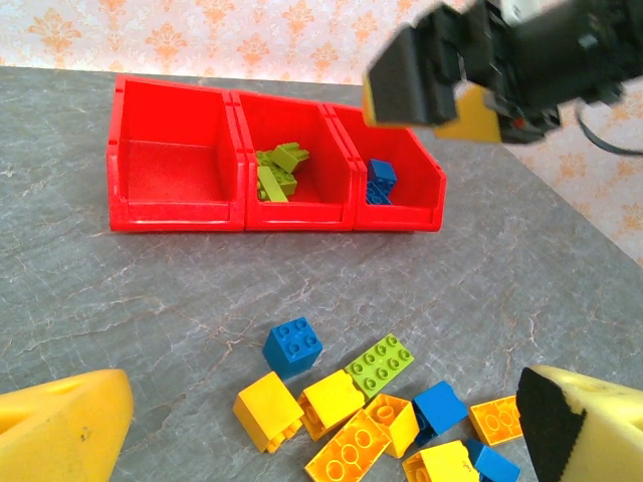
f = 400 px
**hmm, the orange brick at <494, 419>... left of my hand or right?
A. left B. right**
B

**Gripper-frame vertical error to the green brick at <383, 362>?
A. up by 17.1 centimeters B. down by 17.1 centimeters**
B

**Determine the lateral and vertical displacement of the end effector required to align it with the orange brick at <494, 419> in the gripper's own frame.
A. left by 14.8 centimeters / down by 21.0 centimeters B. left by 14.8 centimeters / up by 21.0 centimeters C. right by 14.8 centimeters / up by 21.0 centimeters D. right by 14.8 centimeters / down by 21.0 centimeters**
D

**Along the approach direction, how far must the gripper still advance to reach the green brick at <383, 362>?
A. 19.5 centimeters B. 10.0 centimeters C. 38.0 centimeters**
A

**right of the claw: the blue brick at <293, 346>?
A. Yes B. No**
B

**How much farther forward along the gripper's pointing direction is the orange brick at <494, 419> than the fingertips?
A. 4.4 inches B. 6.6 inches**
B

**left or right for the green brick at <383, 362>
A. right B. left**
A

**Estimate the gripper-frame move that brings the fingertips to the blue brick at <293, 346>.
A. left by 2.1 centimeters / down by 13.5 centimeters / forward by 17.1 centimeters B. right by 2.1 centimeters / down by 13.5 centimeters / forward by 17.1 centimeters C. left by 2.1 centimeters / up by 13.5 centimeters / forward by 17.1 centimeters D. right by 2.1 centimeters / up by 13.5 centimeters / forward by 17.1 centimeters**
A

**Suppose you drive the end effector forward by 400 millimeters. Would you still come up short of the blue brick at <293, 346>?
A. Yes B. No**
B

